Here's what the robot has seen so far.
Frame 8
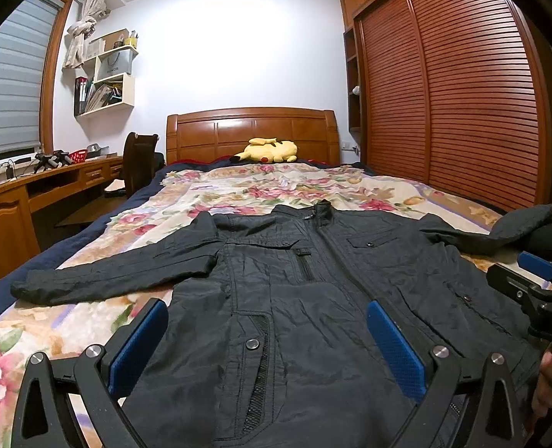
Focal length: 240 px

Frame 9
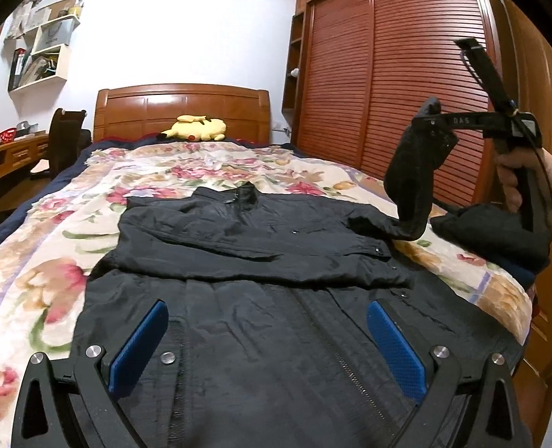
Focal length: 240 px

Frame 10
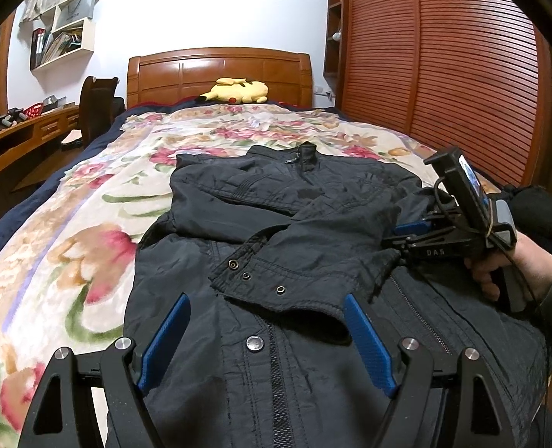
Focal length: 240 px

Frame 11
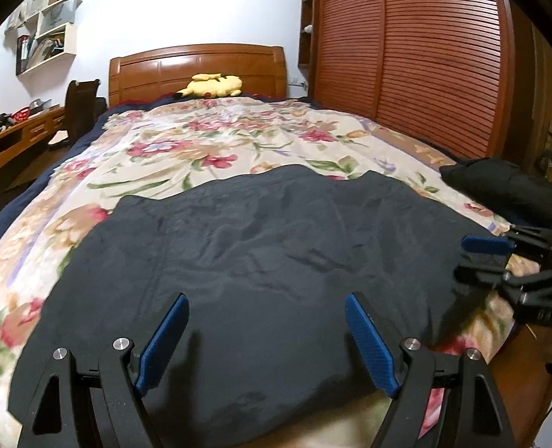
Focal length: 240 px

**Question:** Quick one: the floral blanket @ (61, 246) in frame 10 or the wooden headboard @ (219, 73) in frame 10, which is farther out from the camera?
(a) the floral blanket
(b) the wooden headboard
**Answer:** b

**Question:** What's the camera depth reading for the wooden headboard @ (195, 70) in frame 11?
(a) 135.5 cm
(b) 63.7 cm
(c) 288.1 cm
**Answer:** a

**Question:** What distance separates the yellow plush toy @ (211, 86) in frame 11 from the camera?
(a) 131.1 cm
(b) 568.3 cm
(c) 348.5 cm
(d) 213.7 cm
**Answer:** a

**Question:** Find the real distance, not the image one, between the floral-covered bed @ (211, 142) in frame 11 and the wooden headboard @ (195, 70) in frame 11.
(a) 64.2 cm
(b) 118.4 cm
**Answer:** b

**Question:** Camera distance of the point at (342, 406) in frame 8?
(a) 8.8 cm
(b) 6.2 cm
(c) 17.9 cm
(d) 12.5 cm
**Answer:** d

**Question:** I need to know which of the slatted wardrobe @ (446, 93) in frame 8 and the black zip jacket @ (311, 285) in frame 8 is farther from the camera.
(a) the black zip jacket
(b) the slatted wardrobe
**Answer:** b

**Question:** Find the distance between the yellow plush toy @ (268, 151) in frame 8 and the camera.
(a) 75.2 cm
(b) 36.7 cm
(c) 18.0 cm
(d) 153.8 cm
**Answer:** d

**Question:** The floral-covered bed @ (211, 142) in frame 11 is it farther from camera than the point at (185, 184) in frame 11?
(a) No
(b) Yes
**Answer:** b

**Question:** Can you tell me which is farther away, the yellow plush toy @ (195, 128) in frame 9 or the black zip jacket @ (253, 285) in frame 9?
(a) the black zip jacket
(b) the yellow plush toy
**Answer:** b

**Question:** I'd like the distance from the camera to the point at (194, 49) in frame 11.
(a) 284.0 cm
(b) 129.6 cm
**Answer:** b

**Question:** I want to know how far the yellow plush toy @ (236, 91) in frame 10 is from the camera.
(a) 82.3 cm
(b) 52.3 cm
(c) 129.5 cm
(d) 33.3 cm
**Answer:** c

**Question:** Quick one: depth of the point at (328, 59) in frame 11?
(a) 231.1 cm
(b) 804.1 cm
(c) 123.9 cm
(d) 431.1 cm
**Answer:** c

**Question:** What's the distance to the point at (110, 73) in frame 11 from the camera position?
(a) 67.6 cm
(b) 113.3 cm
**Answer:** b

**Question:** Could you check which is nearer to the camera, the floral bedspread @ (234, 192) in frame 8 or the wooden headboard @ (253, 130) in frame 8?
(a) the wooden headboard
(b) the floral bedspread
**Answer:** b

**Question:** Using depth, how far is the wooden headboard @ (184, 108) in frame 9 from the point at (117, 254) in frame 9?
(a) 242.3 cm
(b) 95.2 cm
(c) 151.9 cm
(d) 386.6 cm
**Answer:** c

